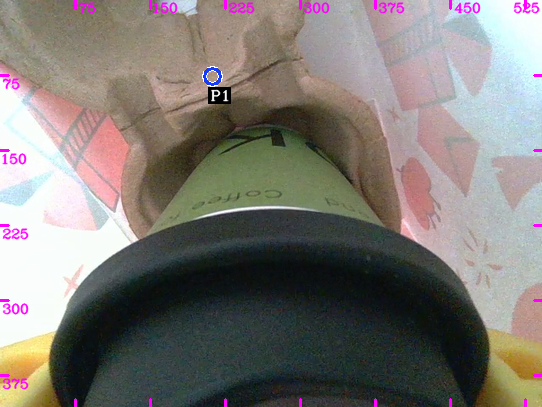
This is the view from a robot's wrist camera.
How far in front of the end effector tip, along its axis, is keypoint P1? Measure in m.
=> 0.054 m
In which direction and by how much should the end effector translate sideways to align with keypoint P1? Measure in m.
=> left 0.020 m
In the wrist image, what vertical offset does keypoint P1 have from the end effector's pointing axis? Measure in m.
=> up 0.063 m
